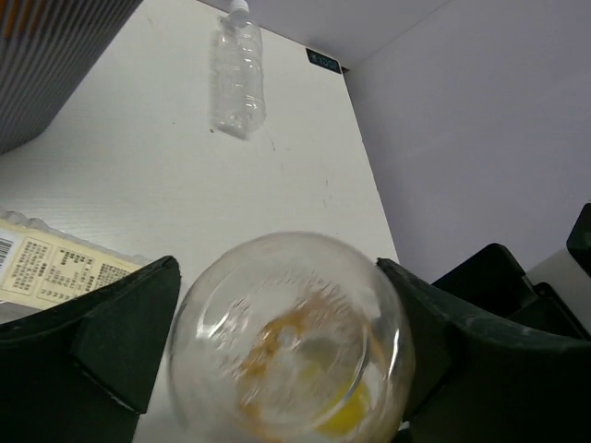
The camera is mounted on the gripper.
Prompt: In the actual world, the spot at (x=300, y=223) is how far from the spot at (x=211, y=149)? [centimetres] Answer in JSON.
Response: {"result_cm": 17.5}

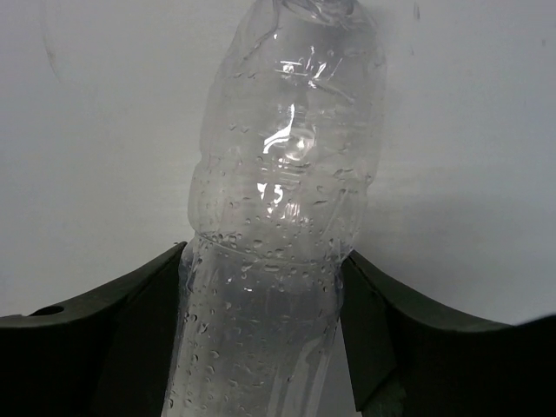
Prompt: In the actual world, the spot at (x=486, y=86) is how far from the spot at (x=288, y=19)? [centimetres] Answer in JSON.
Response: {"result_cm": 9.6}

